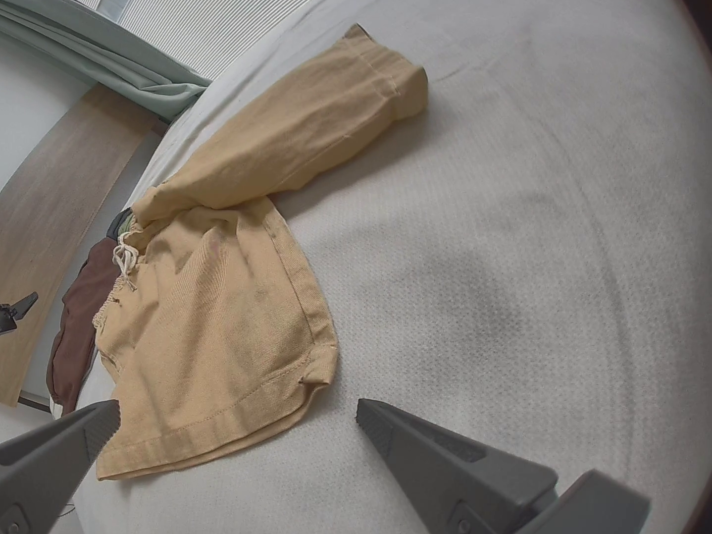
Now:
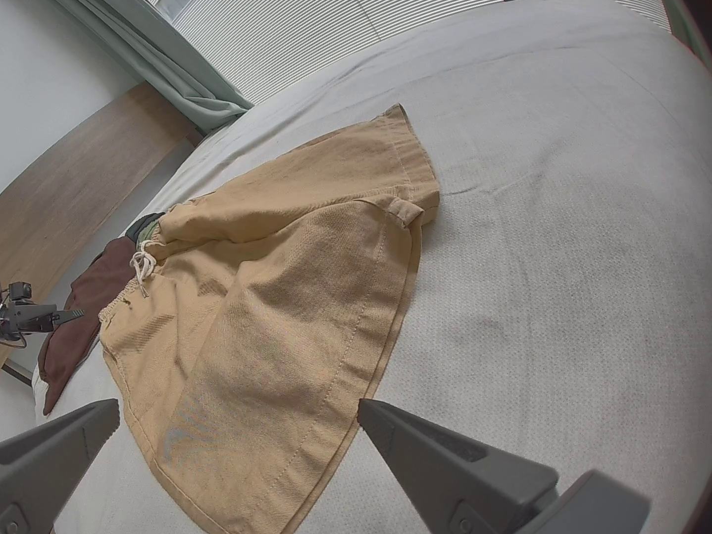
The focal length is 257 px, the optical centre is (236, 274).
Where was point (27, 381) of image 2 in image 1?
[46, 408]
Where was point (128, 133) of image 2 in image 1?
[92, 138]
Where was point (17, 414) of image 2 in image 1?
hidden
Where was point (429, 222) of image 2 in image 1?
[420, 111]
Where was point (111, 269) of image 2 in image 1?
[97, 273]
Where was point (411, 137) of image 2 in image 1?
[377, 45]
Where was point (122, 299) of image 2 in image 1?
[112, 299]
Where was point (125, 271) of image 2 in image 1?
[111, 271]
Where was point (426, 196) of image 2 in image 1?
[407, 78]
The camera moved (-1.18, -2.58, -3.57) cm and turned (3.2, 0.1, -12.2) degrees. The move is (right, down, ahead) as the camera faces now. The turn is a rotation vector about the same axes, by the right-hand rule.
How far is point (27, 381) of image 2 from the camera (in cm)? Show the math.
Same point in image 1: (46, 408)
Lens distortion: too large to triangulate
Estimated depth ≈ 73.8 cm
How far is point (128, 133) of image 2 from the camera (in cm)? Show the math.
Same point in image 1: (92, 138)
Lens distortion: too large to triangulate
Estimated depth ≈ 108.5 cm
